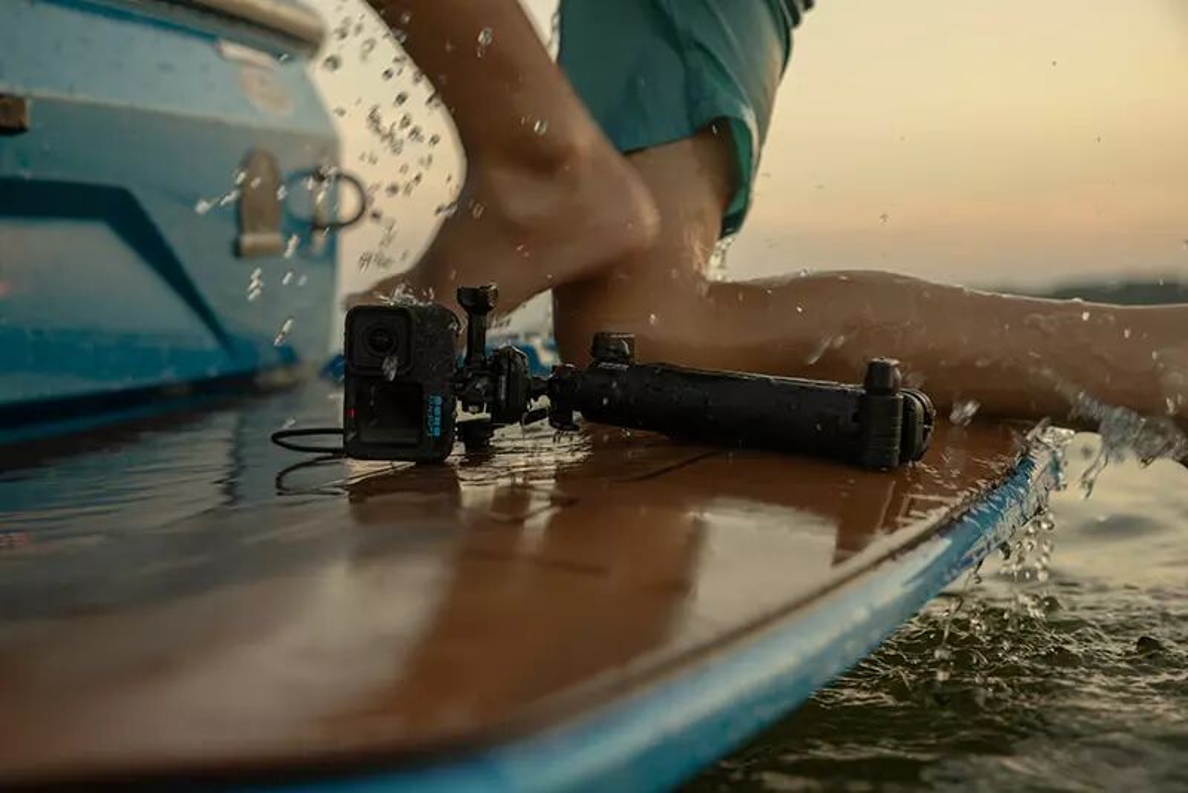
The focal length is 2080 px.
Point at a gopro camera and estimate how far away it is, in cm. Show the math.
Position in the image: (400, 382)
Edge pixels: (397, 459), (403, 306)
Size in the image = sqrt((403 - 397)^2 + (459 - 306)^2) = 153 px
Physical size ≈ 7.0 cm
Depth = focal length * physical size / size in the image = 2080 * 7.0 / 153 = 95.2 cm
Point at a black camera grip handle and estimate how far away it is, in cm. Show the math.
Position in the image: (755, 407)
Edge pixels: (550, 389), (930, 428)
Size in the image = sqrt((930 - 550)^2 + (428 - 389)^2) = 382 px
Physical size ≈ 18.1 cm
Depth = focal length * physical size / size in the image = 2080 * 18.1 / 382 = 98.6 cm
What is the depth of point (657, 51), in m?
1.305
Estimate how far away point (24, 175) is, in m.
1.312
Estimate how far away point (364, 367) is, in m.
0.942
